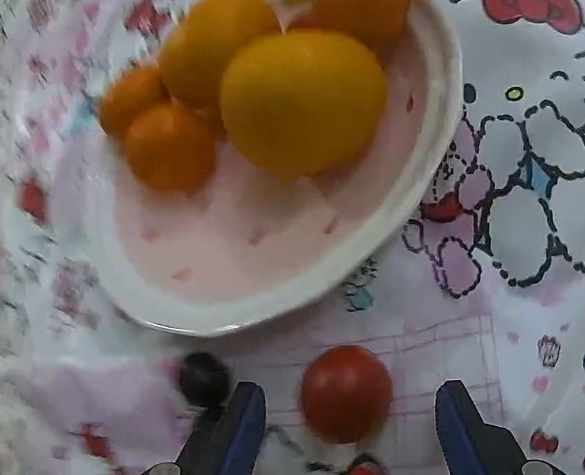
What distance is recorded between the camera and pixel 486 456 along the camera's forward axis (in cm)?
7.3

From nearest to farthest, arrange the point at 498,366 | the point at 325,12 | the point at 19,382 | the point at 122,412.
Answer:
the point at 498,366 < the point at 325,12 < the point at 122,412 < the point at 19,382

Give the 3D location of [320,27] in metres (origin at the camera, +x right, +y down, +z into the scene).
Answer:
(0.009, -0.085, 0.158)

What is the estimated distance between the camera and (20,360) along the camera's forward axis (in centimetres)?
23.3

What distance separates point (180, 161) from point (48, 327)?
143 millimetres

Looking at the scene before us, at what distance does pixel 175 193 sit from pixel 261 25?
0.306 feet

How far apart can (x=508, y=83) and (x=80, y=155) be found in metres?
0.251

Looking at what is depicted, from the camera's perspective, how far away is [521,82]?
0.133 metres

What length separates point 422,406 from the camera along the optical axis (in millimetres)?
126

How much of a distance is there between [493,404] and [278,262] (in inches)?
3.79

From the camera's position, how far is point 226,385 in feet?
0.539

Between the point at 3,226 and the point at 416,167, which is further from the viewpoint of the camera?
the point at 3,226

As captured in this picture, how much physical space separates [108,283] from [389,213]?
13.1 cm

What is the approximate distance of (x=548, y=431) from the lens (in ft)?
0.323

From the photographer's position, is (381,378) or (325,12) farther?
(325,12)

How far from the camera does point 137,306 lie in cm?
17.1

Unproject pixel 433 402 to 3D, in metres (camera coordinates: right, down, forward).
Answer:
(0.045, 0.053, 0.124)

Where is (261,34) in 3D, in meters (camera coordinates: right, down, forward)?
(-0.016, -0.092, 0.177)

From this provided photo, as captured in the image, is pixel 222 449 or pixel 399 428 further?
pixel 399 428

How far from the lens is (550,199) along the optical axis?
0.123 metres

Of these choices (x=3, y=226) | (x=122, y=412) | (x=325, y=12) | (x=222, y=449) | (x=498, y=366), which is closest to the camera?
(x=222, y=449)

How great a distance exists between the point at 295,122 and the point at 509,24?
96 mm

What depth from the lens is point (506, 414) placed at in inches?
4.33
